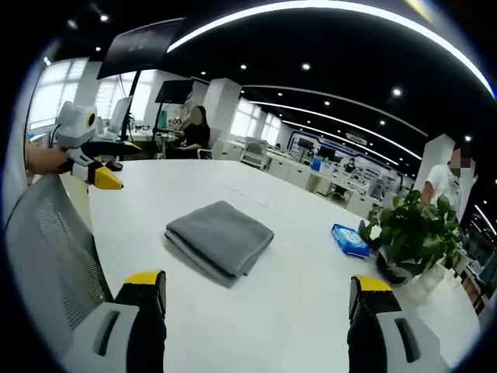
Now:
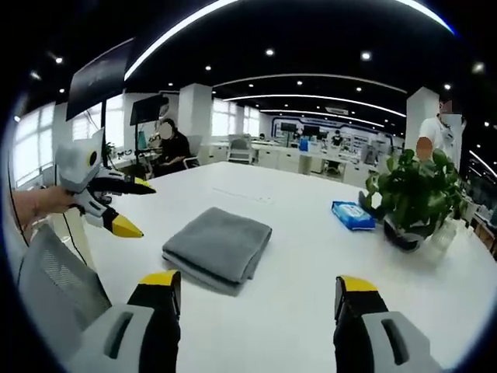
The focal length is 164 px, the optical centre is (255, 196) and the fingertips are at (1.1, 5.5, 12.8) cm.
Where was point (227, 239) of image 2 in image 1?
[230, 233]
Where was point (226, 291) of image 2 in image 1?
[221, 281]
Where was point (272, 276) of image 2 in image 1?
[267, 277]
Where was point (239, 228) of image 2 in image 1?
[244, 226]
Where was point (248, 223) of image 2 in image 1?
[253, 223]
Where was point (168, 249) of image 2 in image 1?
[172, 228]
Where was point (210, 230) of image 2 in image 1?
[216, 221]
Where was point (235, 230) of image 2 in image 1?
[240, 227]
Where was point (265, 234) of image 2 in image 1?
[267, 237]
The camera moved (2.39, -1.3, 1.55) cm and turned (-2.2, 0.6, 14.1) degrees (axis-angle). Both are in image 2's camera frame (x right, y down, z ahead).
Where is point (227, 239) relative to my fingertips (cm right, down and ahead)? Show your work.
In image 1: (230, 233)
Lens distortion: too large to triangulate
Estimated depth ≈ 33.5 cm
Right of the camera ≈ -6.0 cm
Down from the camera ≈ 9.1 cm
Offset = (right, down, depth) - fingertips = (-6.0, 9.1, 33.5) - (1.1, 5.5, 12.8) = (-7.1, 3.6, 20.7) cm
Would the fingertips close on that exact spot? no
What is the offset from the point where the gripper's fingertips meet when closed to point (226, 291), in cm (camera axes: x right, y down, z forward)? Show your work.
In image 1: (221, 281)
Lens distortion: too large to triangulate
Estimated depth ≈ 24.4 cm
Right of the camera ≈ -5.0 cm
Down from the camera ≈ 16.1 cm
Offset = (right, down, depth) - fingertips = (-5.0, 16.1, 24.4) - (1.1, 5.5, 12.8) = (-6.1, 10.6, 11.6) cm
Would the fingertips close on that exact spot? no
